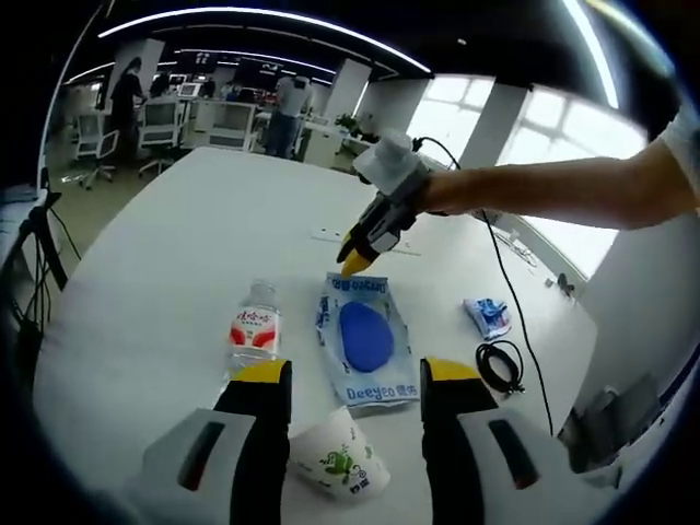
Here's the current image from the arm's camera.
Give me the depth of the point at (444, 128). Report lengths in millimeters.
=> 3288
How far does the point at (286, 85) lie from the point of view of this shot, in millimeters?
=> 2001
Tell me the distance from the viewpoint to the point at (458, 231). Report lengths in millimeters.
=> 953
